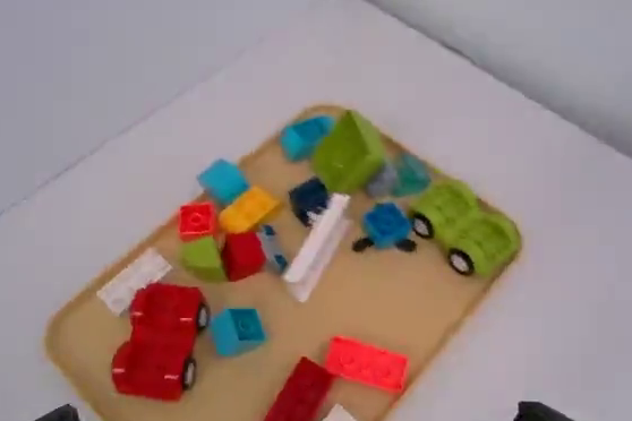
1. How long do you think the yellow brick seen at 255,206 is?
~54mm
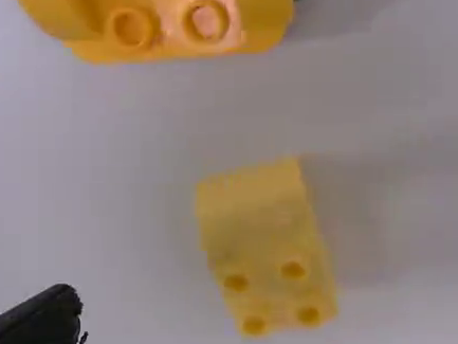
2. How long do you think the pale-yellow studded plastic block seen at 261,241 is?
~49mm
